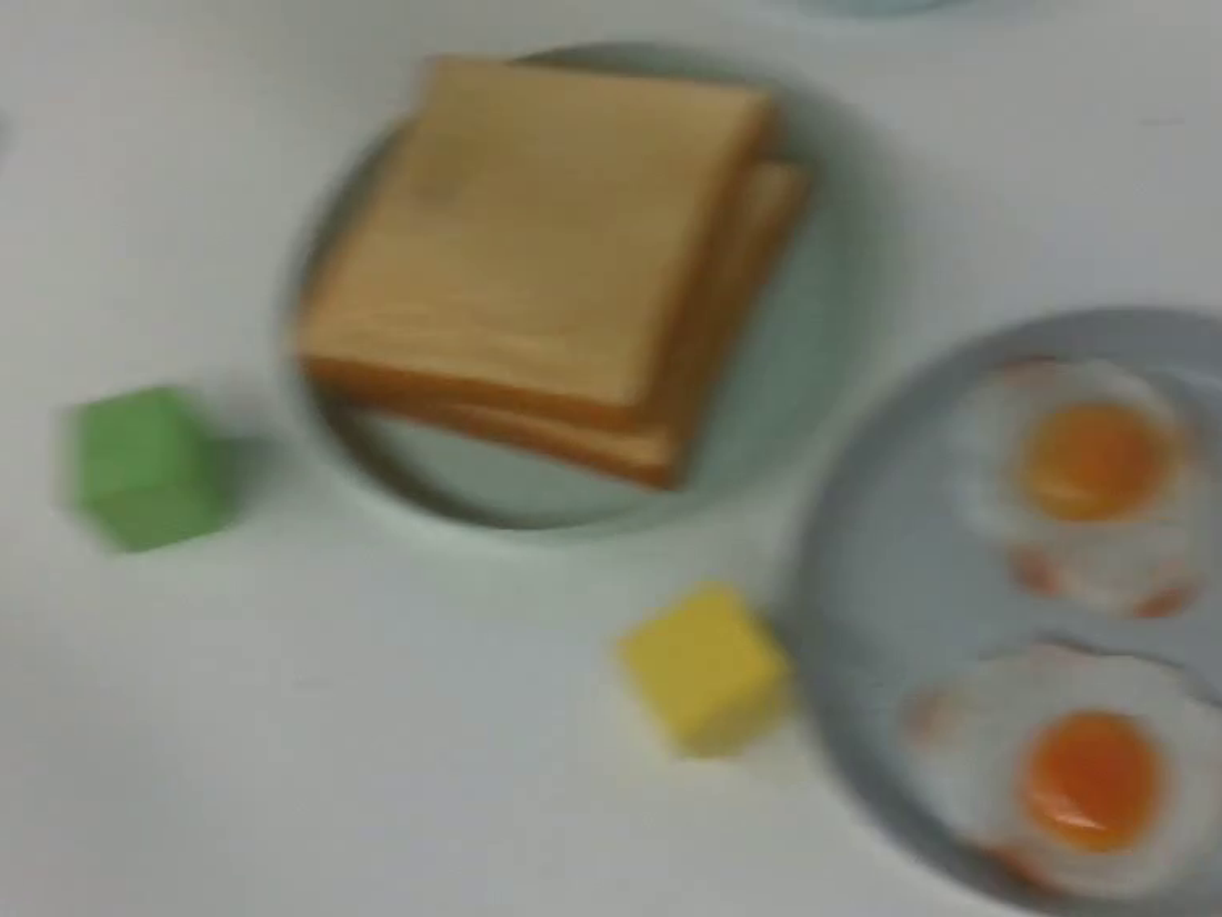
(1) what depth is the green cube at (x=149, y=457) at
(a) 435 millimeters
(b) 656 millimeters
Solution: a
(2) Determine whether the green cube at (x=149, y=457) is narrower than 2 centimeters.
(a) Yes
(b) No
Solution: b
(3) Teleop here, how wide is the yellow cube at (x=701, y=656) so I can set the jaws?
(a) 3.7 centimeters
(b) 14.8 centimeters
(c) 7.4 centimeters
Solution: a
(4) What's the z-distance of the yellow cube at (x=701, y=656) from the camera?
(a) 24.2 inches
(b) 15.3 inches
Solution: b
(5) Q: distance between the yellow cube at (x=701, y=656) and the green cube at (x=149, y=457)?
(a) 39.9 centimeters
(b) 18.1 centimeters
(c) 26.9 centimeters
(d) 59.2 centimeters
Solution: b
